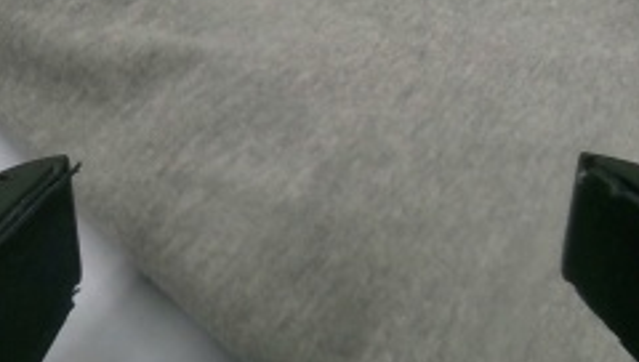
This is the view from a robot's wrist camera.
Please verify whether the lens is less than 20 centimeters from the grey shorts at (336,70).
Yep.
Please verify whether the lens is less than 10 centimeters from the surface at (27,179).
Yep.
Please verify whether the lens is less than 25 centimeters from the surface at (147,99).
Yep.
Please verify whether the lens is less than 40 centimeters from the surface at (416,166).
Yep.
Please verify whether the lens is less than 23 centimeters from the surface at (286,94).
Yep.
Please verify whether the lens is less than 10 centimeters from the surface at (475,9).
Nope.
